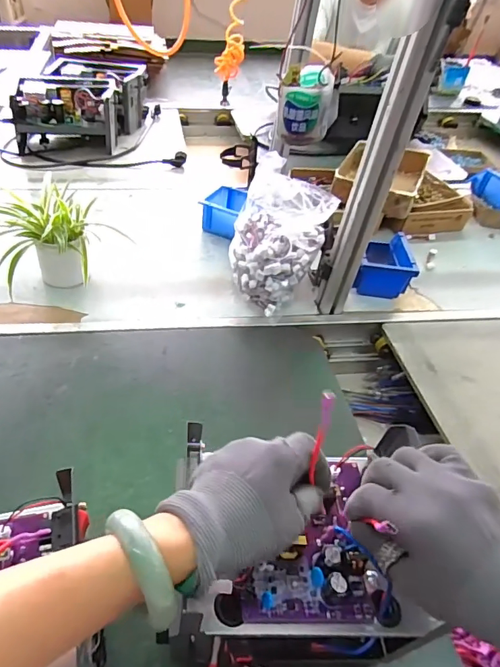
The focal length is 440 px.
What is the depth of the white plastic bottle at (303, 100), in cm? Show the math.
Endpoints: (308, 64), (308, 144)
True span ≈ 9.8 cm
Span in the image = 144 - 64 = 80 px
Depth = focal length × true span / span in the image = 440 × 9.8 / 80 = 53.9 cm
